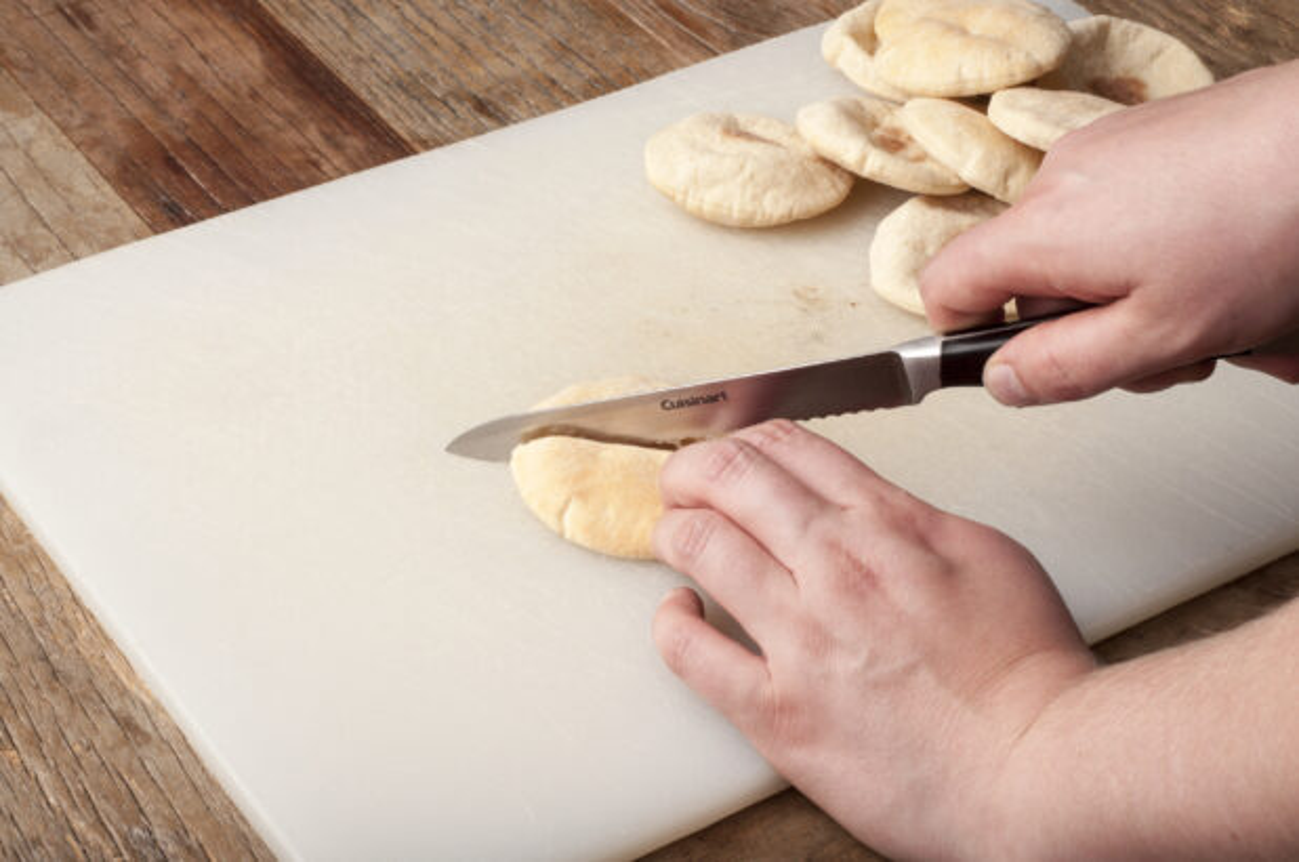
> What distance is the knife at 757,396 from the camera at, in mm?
727
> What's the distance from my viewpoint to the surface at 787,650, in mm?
655
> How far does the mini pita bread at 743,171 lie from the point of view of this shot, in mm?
823
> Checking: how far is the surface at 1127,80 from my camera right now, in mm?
877
